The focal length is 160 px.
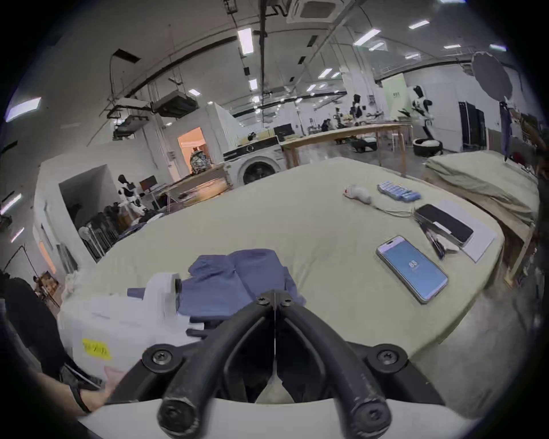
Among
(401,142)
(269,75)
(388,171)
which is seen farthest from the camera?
(269,75)

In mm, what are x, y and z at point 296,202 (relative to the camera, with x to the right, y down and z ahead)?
(84, -67, 619)

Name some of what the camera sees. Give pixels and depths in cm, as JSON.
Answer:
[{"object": "phone", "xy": [413, 269], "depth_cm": 20.7}, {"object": "blue pack", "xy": [398, 190], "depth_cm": 43.8}, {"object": "shirt", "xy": [226, 281], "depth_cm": 32.4}]

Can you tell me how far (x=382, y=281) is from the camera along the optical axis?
22.8 cm

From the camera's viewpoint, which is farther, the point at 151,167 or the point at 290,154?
the point at 151,167

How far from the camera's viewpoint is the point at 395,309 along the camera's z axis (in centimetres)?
17.6

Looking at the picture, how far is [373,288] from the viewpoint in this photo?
22.5 centimetres

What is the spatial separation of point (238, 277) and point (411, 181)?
687 millimetres

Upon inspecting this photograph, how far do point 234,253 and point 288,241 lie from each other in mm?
151

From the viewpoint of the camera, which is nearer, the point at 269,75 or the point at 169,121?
the point at 169,121

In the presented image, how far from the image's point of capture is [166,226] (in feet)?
2.906

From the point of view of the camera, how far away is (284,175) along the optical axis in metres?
1.038

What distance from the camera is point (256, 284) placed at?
11.73 inches

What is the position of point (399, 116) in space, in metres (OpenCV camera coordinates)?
(3.514, -2.901, 3.029)

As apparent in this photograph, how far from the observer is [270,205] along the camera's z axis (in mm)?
665

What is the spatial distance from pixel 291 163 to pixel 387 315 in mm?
1661

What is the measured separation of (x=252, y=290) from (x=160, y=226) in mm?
993

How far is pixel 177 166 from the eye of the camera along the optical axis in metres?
5.766
